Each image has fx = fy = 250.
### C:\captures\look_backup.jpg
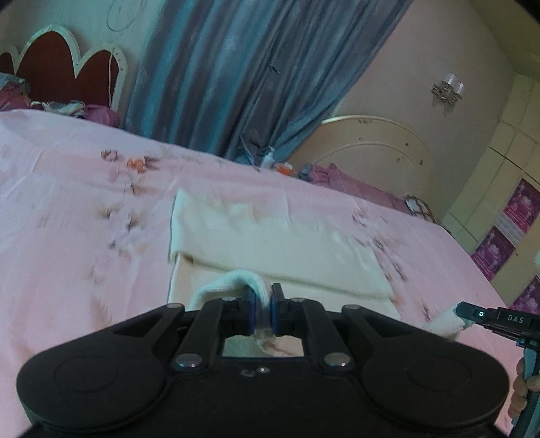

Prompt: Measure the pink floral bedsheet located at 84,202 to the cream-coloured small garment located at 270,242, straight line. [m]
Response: 0.301 metres.

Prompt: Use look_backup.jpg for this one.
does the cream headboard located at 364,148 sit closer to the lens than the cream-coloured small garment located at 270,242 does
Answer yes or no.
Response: No.

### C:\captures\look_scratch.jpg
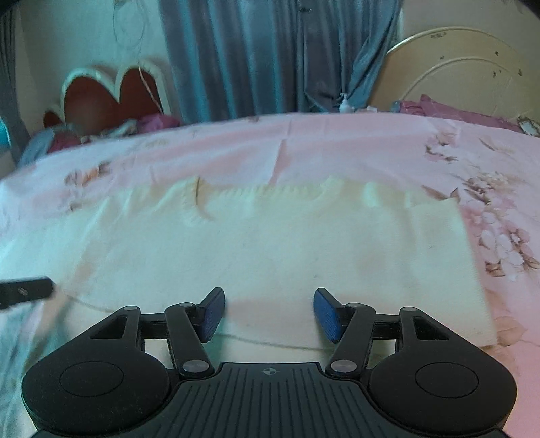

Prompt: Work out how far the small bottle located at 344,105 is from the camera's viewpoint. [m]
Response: 1.168 metres.

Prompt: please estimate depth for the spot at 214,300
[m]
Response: 0.118 metres.

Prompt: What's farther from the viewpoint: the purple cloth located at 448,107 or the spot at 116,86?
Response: The spot at 116,86.

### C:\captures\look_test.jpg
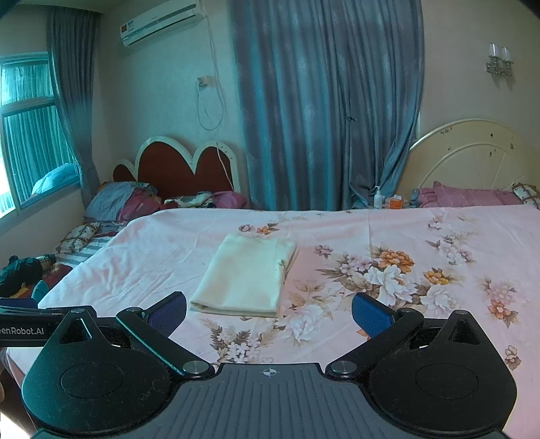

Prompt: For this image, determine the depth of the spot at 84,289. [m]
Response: 0.552 metres.

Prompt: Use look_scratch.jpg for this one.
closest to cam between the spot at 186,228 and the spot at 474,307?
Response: The spot at 474,307.

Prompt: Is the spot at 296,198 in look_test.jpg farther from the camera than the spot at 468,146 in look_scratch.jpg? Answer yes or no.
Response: Yes.

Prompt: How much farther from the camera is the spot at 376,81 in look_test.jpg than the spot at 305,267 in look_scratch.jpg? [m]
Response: 1.266 metres.

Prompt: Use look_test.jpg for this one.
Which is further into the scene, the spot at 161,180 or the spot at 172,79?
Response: The spot at 161,180.

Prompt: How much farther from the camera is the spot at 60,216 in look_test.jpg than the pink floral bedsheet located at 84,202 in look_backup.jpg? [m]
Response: 1.370 metres.

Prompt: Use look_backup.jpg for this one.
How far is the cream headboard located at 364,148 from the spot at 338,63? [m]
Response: 0.704 metres.

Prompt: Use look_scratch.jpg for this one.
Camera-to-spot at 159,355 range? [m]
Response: 0.128 metres.

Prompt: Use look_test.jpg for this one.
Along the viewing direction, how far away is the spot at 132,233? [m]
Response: 0.816 metres.

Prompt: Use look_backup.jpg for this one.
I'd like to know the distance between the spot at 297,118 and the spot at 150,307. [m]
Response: 1.614 metres.

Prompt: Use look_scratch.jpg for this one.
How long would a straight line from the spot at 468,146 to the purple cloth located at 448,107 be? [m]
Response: 1.270 metres.

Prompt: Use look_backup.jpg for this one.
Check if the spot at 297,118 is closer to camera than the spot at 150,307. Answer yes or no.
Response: No.

